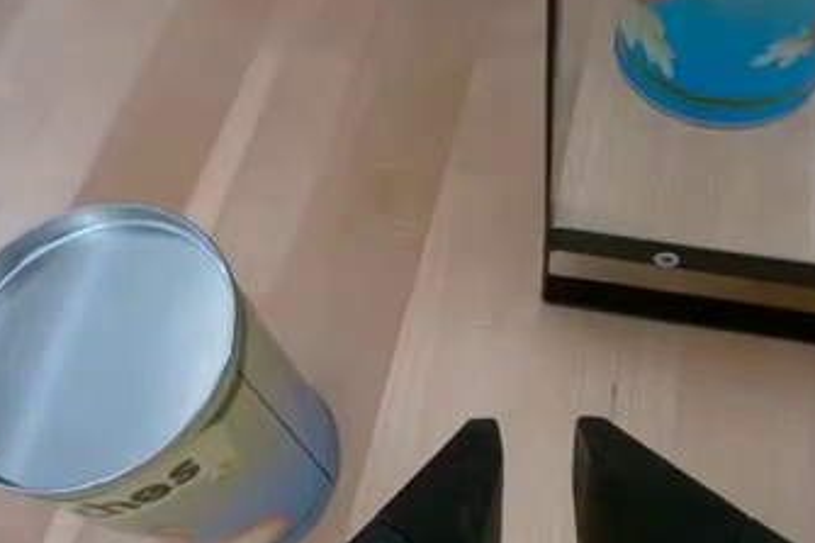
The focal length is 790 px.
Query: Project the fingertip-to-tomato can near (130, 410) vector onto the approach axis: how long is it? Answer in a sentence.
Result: Counting only the direction the gripper points, the tomato can near (130, 410) is ahead of the jaw tips by 49 millimeters.
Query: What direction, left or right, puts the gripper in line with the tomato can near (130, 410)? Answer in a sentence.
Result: With the gripper as reference, the tomato can near (130, 410) sits to the left.
